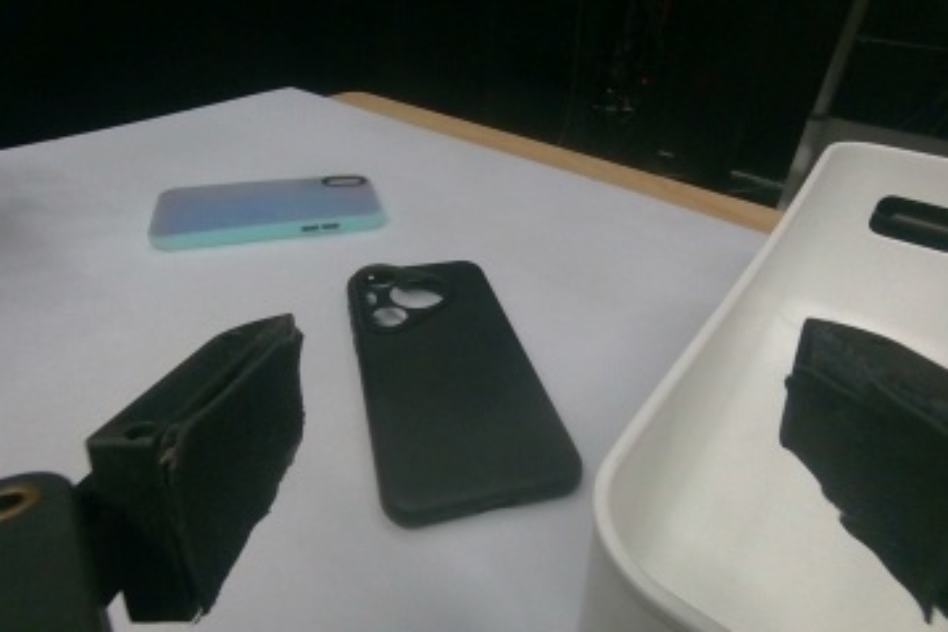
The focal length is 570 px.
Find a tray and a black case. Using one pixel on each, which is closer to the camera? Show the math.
Tray: pixel (770, 475), depth ≈ 22.7 cm
Black case: pixel (454, 383), depth ≈ 25.0 cm
Comparison: 22.7 < 25.0
Closer: tray
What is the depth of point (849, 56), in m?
1.429
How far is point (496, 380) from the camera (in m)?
0.253
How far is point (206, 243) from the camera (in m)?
0.359
